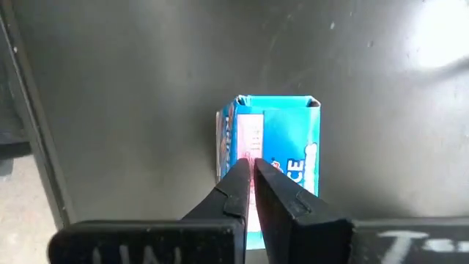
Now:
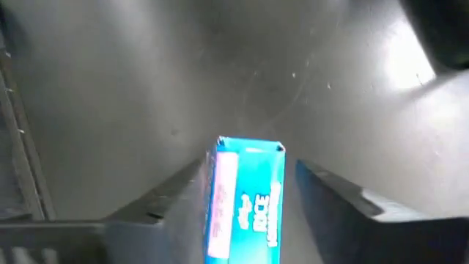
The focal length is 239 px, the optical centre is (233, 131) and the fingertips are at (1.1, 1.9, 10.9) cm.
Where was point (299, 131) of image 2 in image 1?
[327, 92]
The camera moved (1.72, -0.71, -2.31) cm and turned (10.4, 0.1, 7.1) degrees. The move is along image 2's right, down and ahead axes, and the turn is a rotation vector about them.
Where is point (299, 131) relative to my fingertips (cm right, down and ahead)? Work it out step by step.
Match in image 1: (327, 92)
Lens distortion: small
Without the rotation = (327, 92) rotated by (-10.4, -0.1, -7.1) degrees = (322, 125)
Shift in x = 322 - 299 = 23 px
Pixels from centre = 322 - 233 = 89 px
Depth = (focal length * move right - pixels from centre * move ahead) / shift = (239 * 1.72 - 89 * (-2.31)) / 23 = (411.08 - (-205.59)) / 23 = 616.67 / 23 = 26.8 cm
Right of the camera = (x - centre x) * depth / focal length = (299 - 233) * 26.8 / 239 = 7.4 cm
Down from the camera = (y - centre y) * depth / focal length = (131 - 131) * 26.8 / 239 = 0.0 cm
Offset = (right, down, depth) - fingertips = (7.4, 0.0, 26.8) - (1.1, 1.9, 10.9) = (6.3, -1.9, 15.9) cm
Between the fingers? no
